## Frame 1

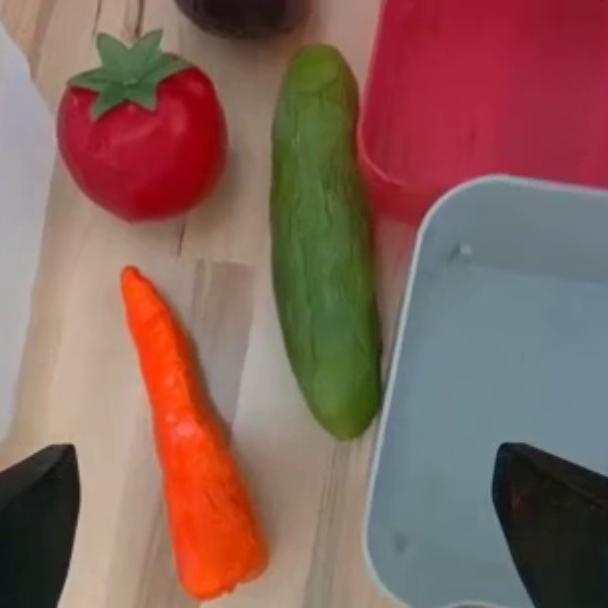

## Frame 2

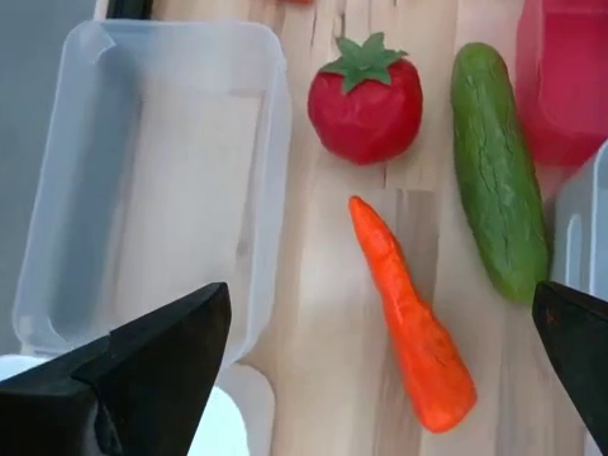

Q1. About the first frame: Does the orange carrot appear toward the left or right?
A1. left

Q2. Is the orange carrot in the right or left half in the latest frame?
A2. right

